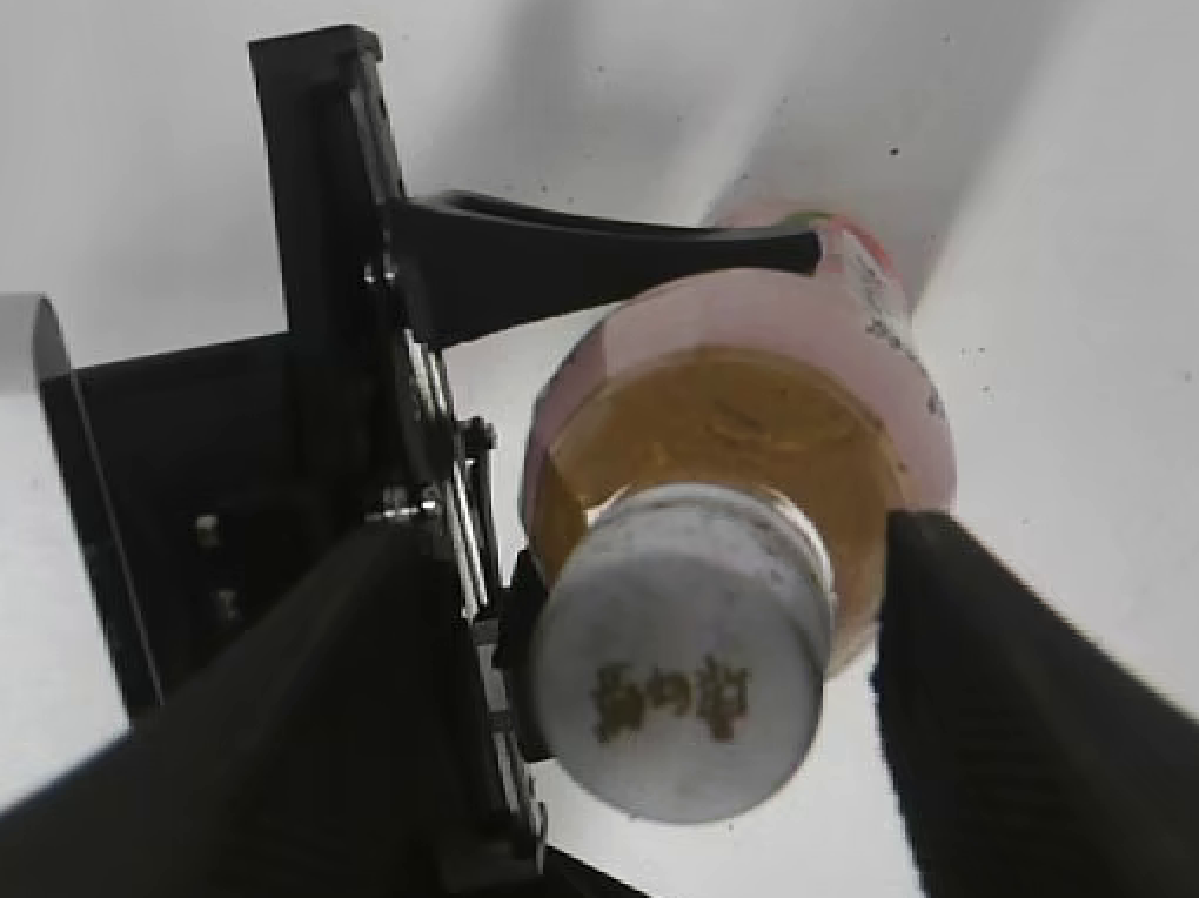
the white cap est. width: 26 mm.
